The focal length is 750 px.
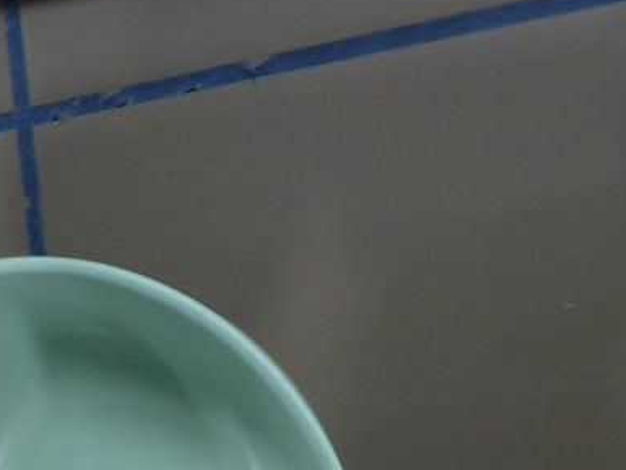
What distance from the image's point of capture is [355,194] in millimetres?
343

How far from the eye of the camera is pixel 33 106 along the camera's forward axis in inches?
15.31

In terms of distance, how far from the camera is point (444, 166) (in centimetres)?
33.3

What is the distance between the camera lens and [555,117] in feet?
1.051

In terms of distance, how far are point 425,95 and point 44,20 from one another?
0.206m

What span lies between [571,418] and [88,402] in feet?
0.687

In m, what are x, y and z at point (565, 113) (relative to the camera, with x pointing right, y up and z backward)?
(0.107, 0.052, -0.319)

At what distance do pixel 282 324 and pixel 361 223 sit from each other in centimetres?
6.0

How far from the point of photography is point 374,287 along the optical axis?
34.1 cm

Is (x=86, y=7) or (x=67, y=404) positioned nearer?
(x=67, y=404)

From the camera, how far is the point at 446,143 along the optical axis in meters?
0.332

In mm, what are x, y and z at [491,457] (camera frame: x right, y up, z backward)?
(75, -94, -327)

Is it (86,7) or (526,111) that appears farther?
(86,7)

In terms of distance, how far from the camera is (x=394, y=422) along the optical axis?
33.8cm

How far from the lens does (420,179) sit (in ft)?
1.101

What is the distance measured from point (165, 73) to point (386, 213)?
13.1 cm

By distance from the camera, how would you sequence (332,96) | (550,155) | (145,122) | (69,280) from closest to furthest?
(69,280), (550,155), (332,96), (145,122)

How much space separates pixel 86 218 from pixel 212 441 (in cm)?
21.8

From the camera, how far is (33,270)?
0.574ft

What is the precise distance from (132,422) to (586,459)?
206mm

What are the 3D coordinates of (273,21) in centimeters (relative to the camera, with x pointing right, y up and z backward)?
(-1.9, 10.2, -35.4)

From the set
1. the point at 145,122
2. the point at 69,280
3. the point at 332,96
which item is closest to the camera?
the point at 69,280

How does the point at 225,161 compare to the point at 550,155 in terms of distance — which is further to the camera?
the point at 225,161
